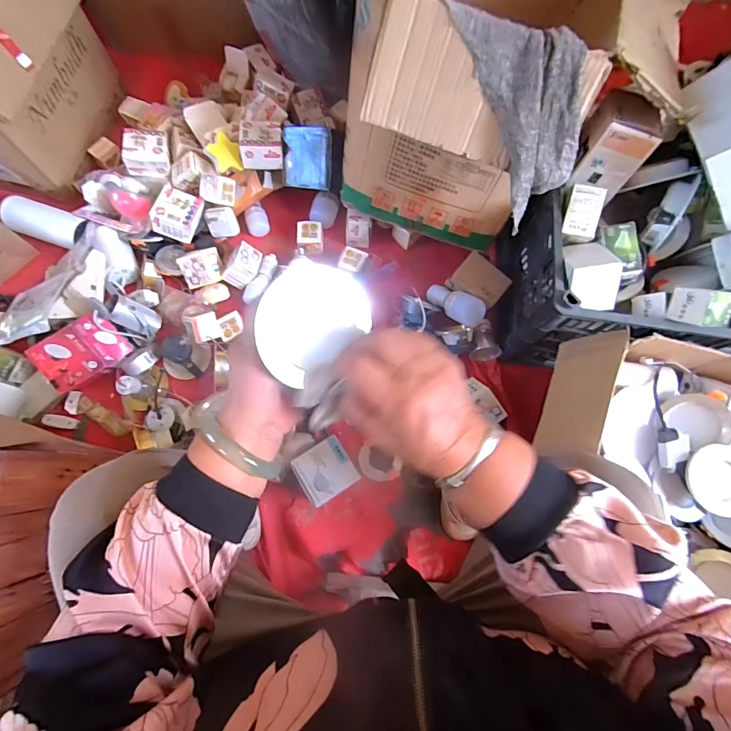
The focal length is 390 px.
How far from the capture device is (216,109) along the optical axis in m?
0.888

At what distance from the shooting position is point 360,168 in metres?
0.720

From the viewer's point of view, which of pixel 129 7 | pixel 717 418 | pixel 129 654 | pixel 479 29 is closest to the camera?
pixel 129 654

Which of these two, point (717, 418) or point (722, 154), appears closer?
point (722, 154)

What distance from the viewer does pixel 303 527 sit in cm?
78.4

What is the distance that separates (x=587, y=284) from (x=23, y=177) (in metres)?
1.128

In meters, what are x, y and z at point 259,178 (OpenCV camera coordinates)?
(-0.225, -0.399, 0.847)

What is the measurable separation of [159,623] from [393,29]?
66.8 cm

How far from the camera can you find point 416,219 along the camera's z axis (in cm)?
77.4

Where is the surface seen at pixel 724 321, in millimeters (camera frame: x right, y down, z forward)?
(548, -68, 604)

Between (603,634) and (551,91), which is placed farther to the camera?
(551,91)

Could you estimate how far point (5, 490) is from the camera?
45.9 cm

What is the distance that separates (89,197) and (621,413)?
1.111 metres

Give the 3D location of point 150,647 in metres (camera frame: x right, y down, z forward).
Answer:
(-0.143, 0.188, 0.260)

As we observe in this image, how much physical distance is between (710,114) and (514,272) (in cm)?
37.4

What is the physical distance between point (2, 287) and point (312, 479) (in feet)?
2.700

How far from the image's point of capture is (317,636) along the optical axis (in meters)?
0.268

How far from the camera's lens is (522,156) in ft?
1.765

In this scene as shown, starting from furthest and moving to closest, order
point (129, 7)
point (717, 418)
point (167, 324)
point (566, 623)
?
point (129, 7), point (167, 324), point (717, 418), point (566, 623)

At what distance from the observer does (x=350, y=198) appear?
30.91 inches

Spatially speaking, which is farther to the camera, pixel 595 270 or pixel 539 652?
pixel 595 270

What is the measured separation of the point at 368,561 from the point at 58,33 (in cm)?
120.3

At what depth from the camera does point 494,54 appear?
504 millimetres
